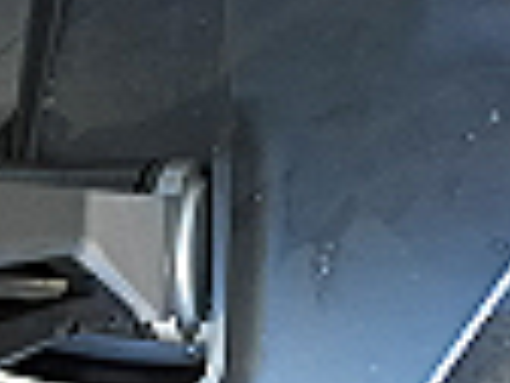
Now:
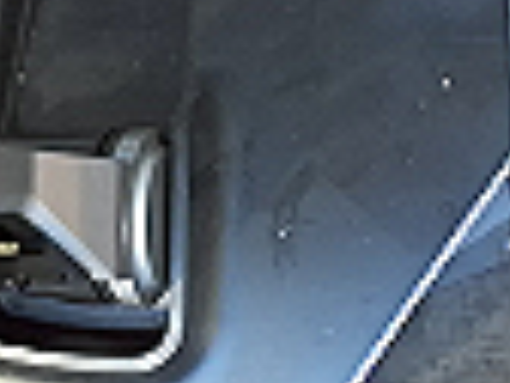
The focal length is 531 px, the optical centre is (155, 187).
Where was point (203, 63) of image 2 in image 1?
[240, 92]
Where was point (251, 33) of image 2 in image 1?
[291, 62]
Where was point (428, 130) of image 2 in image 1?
[476, 164]
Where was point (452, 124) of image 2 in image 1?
[501, 158]
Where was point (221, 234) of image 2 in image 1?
[262, 267]
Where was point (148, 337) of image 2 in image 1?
[189, 373]
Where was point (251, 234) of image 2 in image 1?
[294, 267]
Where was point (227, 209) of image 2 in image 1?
[268, 242]
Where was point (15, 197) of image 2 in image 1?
[68, 241]
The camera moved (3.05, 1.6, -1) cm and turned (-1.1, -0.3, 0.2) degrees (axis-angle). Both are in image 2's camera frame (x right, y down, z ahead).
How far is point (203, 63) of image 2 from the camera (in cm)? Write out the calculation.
Match in image 1: (240, 92)
Lens distortion: small
With the camera's turn undone = (240, 92) rotated by (1.1, 0.3, -0.2) degrees = (243, 81)
Disparity in x = 243 − 203 = 40 px
Pixels from centre = 243 − 155 = 88 px
Depth = (focal length × move right − pixels from centre × move ahead) / disparity = (531 × 3.05 − 88 × (-1)) / 40 = (1619.55 − (-88)) / 40 = 1707.55 / 40 = 42.7 cm
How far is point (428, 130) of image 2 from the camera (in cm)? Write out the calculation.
Match in image 1: (476, 164)
Lens distortion: small
With the camera's turn undone = (476, 164) rotated by (1.1, 0.3, -0.2) degrees = (480, 153)
Disparity in x = 480 − 428 = 52 px
Pixels from centre = 480 − 155 = 325 px
Depth = (focal length × move right − pixels from centre × move ahead) / disparity = (531 × 3.05 − 325 × (-1)) / 52 = (1619.55 − (-325)) / 52 = 1944.55 / 52 = 37.4 cm
